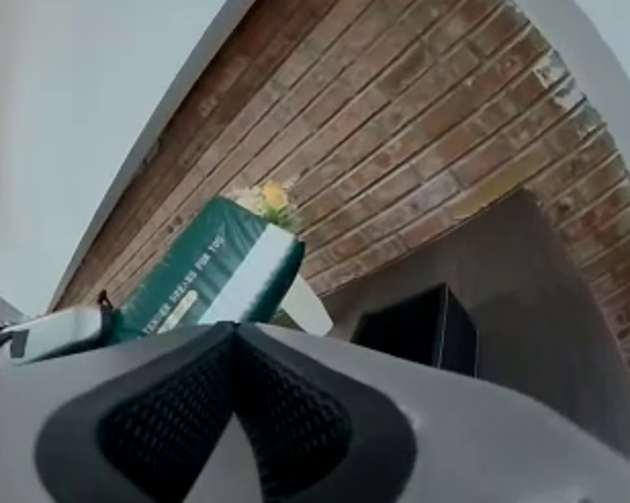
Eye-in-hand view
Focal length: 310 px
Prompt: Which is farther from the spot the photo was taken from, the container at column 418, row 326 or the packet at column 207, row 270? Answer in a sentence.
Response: The container, it's more distant.

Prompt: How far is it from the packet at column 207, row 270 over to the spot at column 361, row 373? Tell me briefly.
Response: 105 mm

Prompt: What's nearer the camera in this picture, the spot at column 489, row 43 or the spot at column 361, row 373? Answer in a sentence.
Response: That's the spot at column 361, row 373.

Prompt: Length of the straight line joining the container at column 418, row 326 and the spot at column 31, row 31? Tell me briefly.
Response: 1496 mm

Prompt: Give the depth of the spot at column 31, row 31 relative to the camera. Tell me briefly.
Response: 649 mm, roughly.

